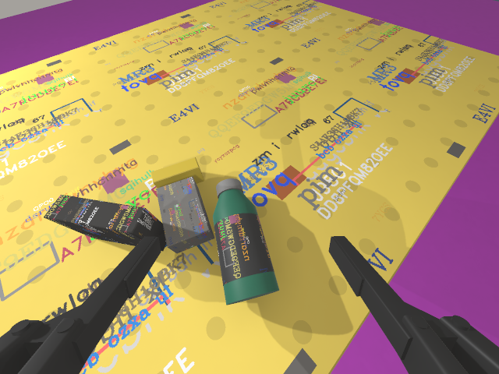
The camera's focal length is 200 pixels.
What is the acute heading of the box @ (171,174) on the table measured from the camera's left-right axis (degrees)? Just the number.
23
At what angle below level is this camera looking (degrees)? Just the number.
59
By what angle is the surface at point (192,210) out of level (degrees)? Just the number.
0
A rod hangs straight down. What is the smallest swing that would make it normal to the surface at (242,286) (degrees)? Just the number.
15
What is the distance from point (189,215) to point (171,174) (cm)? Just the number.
6.0
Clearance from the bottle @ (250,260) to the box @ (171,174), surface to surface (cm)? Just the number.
3.4
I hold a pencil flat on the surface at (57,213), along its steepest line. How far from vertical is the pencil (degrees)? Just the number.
90
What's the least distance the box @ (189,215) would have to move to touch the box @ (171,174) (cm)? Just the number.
0.7
